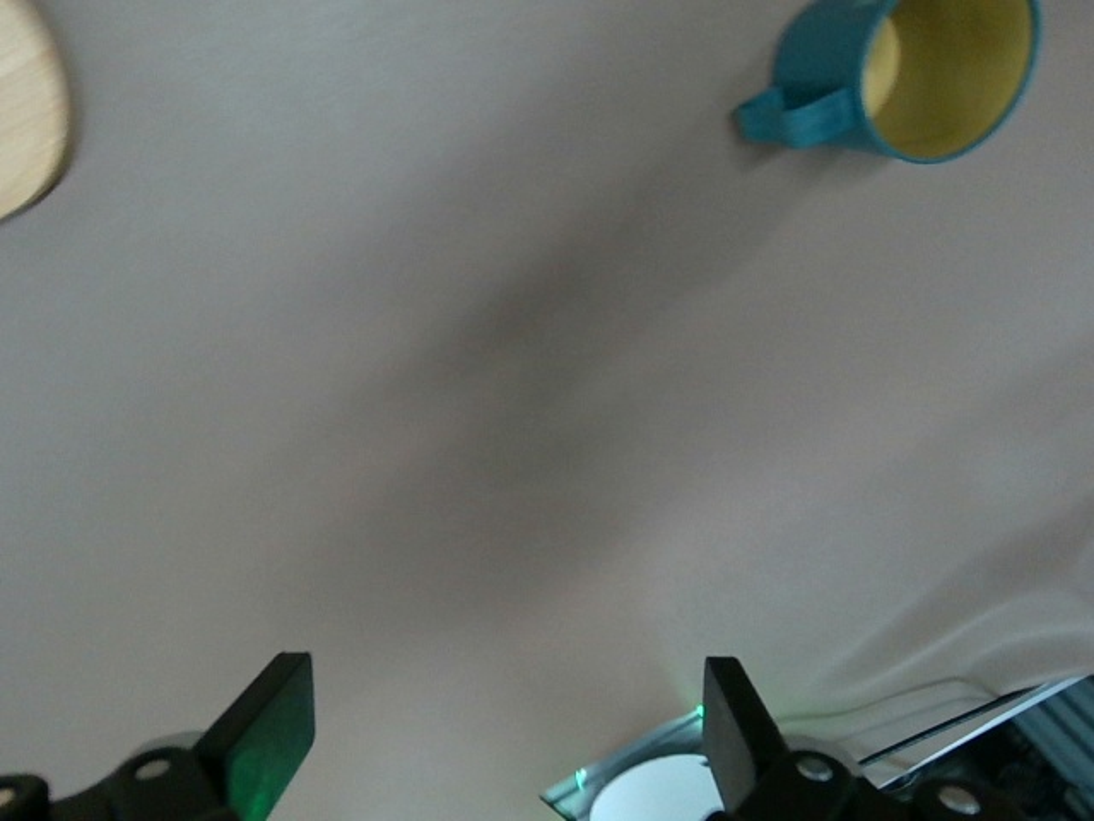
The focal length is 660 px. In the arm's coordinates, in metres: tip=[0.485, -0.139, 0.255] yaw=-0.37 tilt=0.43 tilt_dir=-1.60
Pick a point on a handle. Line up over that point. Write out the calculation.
Handle: at (764, 120)
Spot straight below the gripper: (466, 318)
Gap right in the picture ≈ 0.160 m
Gap up in the picture ≈ 0.106 m
Picture right, in the arm's axes = (cos(yaw), sin(yaw)) = (cos(-0.37), sin(-0.37)) = (0.932, -0.362)
Picture up, in the arm's axes = (-sin(yaw), cos(yaw)) = (0.362, 0.932)
Move = gap right × picture right + gap up × picture up = 0.160 × (0.932, -0.362) + 0.106 × (0.362, 0.932) = (0.187, 0.041) m
New position = tip + move = (0.485, -0.139) + (0.187, 0.041) = (0.672, -0.098) m
Length of the move = √(0.187² + 0.041²) = 0.191 m
Lined up before moving (within 0.02 m)? 0.191 ≥ 0.02, so no
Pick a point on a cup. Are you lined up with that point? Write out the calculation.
Cup: at (913, 81)
Spot straight below the gripper: (466, 318)
Gap right in the picture ≈ 0.244 m
Gap up in the picture ≈ 0.123 m
Picture right, in the arm's axes = (cos(yaw), sin(yaw)) = (cos(-0.37), sin(-0.37)) = (0.932, -0.362)
Picture up, in the arm's axes = (-sin(yaw), cos(yaw)) = (0.362, 0.932)
Move = gap right × picture right + gap up × picture up = 0.244 × (0.932, -0.362) + 0.123 × (0.362, 0.932) = (0.272, 0.026) m
New position = tip + move = (0.485, -0.139) + (0.272, 0.026) = (0.757, -0.113) m
Length of the move = √(0.272² + 0.026²) = 0.273 m
Lined up (within 0.02 m)? 0.273 ≥ 0.02, so no
